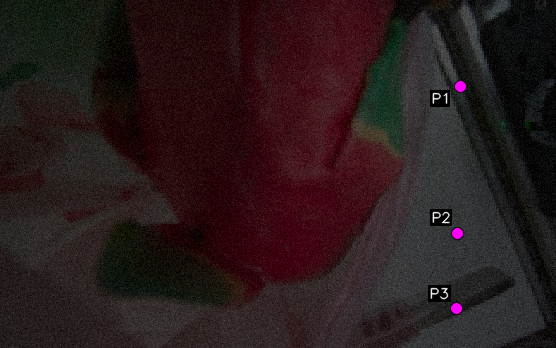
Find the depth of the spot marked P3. 22.7 centimeters
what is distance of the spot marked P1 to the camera 19.9 centimeters
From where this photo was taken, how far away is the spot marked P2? 22.5 centimeters
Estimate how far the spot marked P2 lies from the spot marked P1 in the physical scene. 15.2 centimeters
